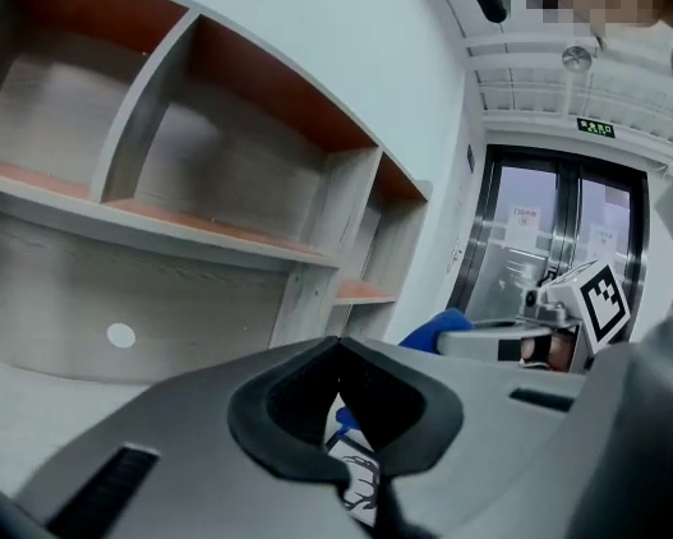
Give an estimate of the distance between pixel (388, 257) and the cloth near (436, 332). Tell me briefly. 38.1 cm
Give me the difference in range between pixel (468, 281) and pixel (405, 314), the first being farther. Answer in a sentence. Pixel (468, 281) is farther by 81.4 cm.
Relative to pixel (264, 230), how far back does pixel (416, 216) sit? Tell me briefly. About 14.6 cm further away.
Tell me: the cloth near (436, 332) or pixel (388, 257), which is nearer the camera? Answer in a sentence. Pretty sure it's the cloth near (436, 332).
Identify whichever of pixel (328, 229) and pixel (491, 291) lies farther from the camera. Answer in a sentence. Pixel (491, 291) sits farther back.
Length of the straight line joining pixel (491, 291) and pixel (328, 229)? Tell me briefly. 216.2 cm or so.
